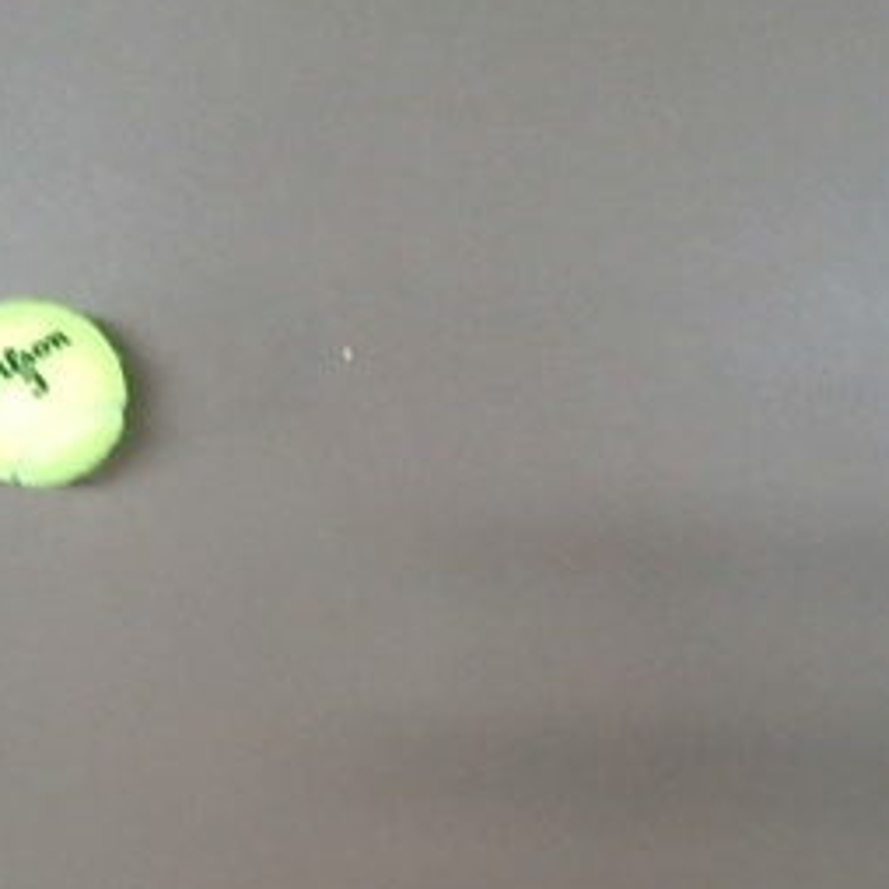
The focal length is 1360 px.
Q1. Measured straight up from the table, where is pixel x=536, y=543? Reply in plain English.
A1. Relative to the table, the height of pixel x=536, y=543 is 0.0 inches.

